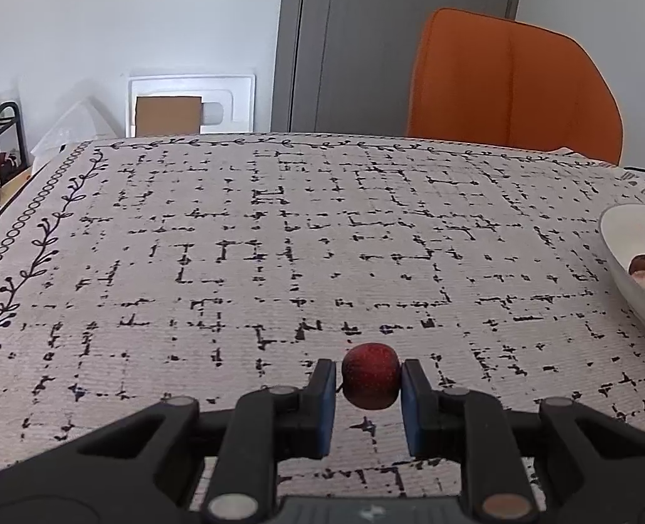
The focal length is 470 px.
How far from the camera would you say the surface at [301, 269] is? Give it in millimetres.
280 mm or so.
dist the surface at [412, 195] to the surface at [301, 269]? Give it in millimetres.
Around 147 mm, point to point.
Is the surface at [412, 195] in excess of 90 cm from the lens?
Nope
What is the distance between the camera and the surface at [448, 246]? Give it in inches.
Its depth is about 12.5 in.
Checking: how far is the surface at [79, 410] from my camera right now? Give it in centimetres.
Roughly 18.2 cm from the viewpoint.
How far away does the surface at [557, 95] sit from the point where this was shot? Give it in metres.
Roughly 0.784 m from the viewpoint.
